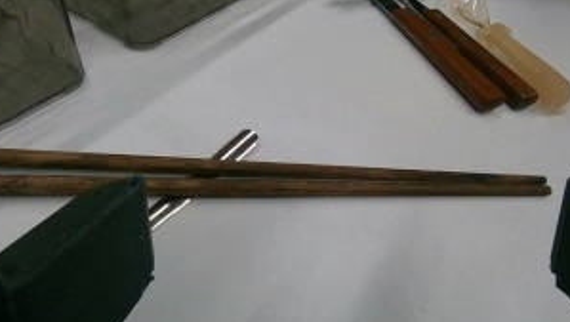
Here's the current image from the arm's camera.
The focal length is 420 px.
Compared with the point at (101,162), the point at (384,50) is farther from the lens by 0.09 meters.
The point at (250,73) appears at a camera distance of 0.22 meters.
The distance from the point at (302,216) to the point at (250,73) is 0.09 meters.
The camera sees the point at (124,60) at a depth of 0.22 meters.
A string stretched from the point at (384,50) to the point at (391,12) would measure 0.04 meters.
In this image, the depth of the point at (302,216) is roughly 0.17 meters.
